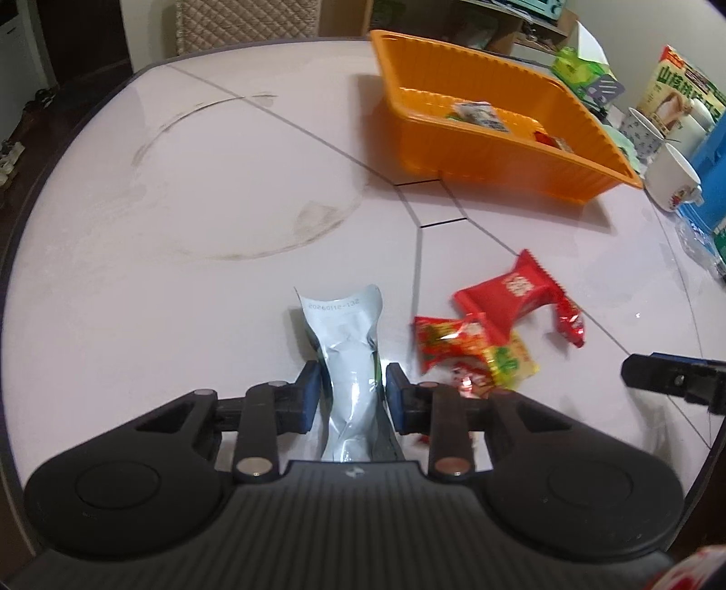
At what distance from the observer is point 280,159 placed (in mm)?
265

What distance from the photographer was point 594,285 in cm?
25.0

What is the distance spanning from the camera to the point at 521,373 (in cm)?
17.9

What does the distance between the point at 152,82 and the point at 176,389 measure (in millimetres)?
398

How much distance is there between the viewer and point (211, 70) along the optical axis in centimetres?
34.3

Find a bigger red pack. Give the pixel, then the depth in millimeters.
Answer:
(513,295), 194 millimeters

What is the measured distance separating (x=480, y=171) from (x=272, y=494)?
0.288 metres

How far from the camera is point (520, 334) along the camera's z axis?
0.703ft

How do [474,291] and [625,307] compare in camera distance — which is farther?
[625,307]

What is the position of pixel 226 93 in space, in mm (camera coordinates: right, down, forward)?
(-143, -215, 313)

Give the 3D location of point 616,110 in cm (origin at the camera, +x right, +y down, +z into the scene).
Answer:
(65.7, -44.3, 56.7)

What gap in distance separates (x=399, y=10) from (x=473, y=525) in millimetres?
1542

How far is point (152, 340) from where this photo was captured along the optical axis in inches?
6.97

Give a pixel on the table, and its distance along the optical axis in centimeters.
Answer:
(182, 204), 22.9 centimeters

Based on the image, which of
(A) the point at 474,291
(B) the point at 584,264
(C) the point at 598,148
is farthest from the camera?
(C) the point at 598,148

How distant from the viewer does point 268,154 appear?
0.875 feet

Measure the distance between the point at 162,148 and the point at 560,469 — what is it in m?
0.344

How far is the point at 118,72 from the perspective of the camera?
168.7 cm

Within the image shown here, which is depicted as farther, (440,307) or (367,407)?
(440,307)
